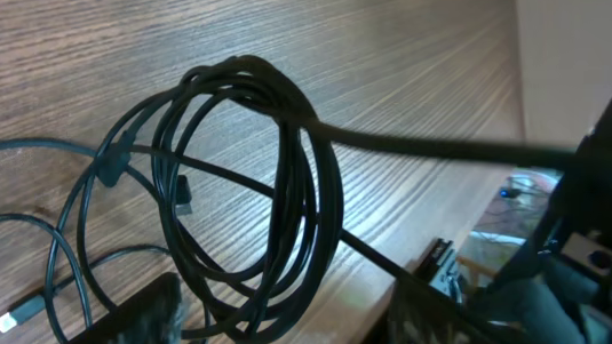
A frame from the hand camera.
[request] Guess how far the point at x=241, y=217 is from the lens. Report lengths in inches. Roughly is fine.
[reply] 11
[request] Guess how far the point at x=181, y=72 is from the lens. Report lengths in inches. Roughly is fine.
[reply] 9
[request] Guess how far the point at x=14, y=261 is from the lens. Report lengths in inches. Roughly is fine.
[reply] 7
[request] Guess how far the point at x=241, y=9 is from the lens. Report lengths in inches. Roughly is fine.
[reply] 10
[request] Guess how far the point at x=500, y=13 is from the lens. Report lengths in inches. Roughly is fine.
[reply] 24
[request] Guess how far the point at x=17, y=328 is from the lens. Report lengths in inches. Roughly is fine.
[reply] 7
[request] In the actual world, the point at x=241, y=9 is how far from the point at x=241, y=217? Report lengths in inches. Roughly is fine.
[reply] 6
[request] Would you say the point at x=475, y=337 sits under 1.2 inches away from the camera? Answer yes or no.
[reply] No.
